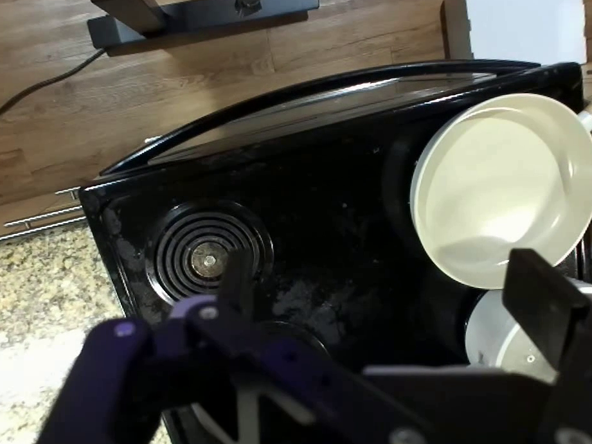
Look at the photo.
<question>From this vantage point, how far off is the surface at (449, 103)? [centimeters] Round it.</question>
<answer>Somewhere near 70 centimeters.</answer>
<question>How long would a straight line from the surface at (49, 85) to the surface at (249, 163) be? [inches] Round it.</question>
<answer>My estimate is 43 inches.</answer>
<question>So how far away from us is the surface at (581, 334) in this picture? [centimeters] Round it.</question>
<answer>It's about 10 centimeters away.</answer>
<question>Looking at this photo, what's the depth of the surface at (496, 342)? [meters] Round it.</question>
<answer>It's about 0.70 meters away.</answer>
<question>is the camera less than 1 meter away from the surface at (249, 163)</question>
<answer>yes</answer>
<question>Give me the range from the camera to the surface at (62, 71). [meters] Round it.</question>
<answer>Close to 1.44 meters.</answer>
